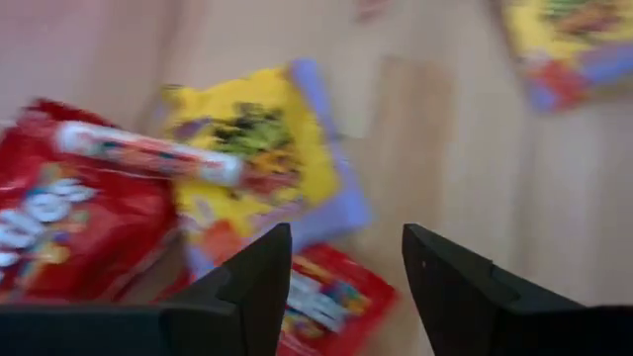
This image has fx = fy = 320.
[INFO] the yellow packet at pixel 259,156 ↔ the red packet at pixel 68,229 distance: 3 inches
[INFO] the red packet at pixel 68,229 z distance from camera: 4 inches
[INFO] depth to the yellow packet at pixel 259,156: 5 inches
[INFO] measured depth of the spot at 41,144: 4 inches
